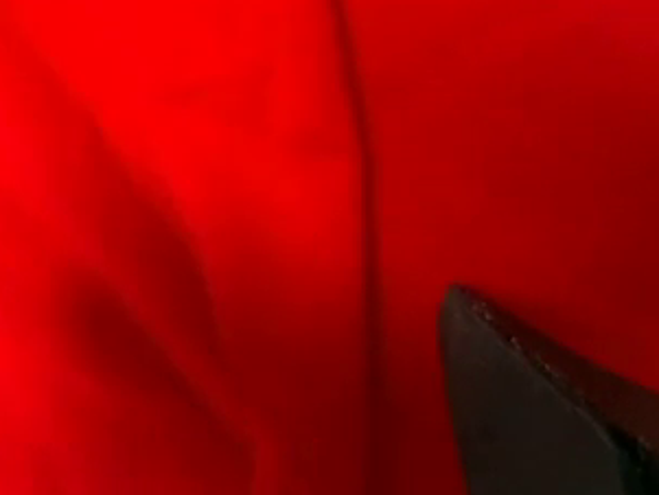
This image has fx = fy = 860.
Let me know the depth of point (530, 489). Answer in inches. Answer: about 4.3 in
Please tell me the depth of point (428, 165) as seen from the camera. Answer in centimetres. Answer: about 14.5 cm
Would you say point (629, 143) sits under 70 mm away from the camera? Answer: no
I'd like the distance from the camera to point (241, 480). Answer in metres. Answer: about 0.171 m
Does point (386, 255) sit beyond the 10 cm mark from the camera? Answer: yes
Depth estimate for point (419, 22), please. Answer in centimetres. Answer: about 13.7 cm
